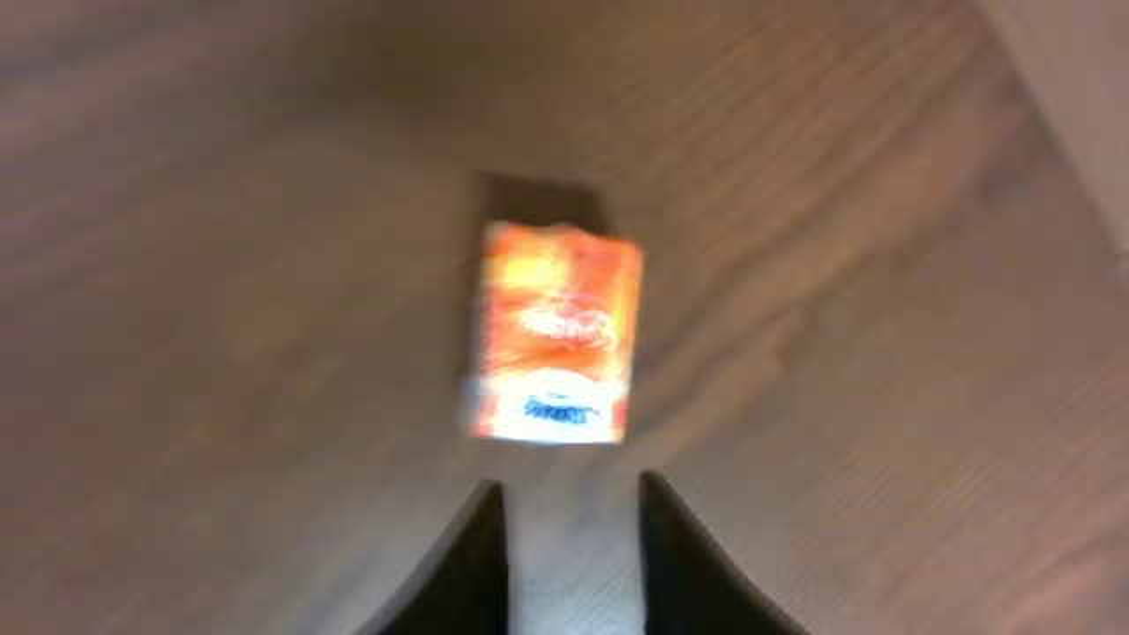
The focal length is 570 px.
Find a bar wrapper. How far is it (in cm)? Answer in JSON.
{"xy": [551, 381], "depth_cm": 20.0}
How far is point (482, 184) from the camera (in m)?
0.223
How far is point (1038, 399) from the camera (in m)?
0.276
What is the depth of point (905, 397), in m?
0.262
